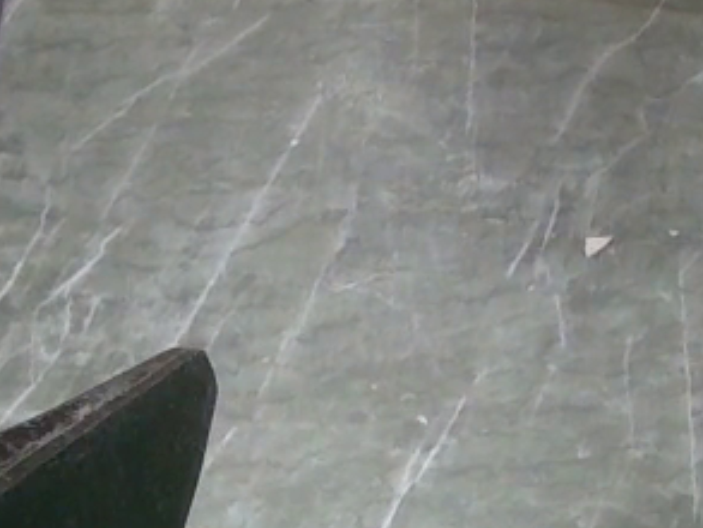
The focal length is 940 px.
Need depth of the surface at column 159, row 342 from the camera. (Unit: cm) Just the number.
37.5
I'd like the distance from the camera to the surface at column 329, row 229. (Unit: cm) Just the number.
37.0
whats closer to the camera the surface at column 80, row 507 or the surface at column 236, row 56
surface at column 80, row 507
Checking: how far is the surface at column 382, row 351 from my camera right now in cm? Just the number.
36.1
